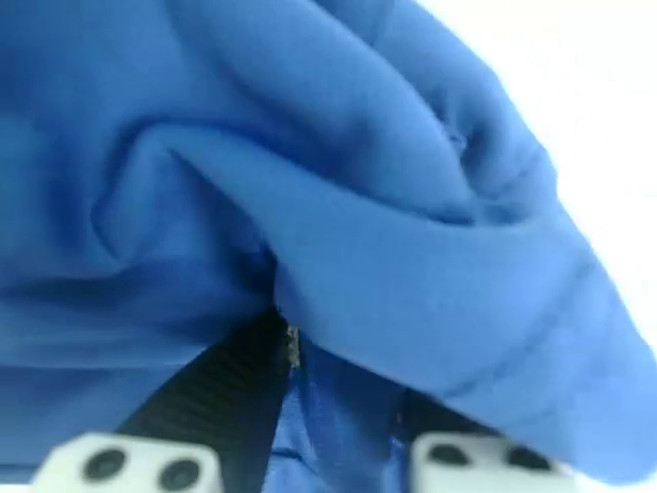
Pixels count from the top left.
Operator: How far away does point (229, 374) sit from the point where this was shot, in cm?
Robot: I'd say 9.7 centimeters.
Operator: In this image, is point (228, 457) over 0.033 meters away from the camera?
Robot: yep
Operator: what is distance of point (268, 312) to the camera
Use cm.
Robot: Roughly 11.8 centimeters from the viewpoint.
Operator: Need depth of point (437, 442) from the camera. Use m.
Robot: Close to 0.078 meters.
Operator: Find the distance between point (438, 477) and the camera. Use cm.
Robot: Estimated at 7.1 centimeters.
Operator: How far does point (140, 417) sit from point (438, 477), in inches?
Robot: I get 2.1 inches.
